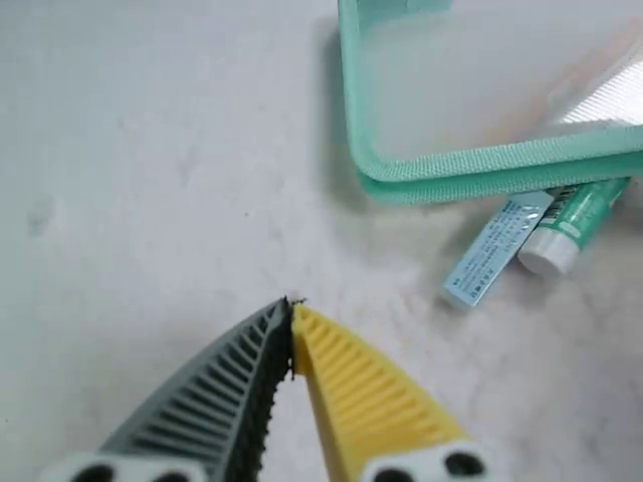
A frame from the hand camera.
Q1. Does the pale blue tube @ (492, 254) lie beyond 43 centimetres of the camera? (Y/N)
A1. N

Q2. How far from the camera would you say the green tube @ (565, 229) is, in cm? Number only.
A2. 17.6

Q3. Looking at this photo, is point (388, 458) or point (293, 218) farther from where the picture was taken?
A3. point (293, 218)

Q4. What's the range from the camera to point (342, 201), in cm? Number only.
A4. 21.7

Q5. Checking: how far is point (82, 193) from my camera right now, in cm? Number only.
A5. 24.1

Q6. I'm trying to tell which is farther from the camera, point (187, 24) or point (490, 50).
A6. point (187, 24)

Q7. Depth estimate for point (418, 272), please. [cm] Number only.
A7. 19.9

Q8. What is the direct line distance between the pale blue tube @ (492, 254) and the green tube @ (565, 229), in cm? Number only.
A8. 2.8

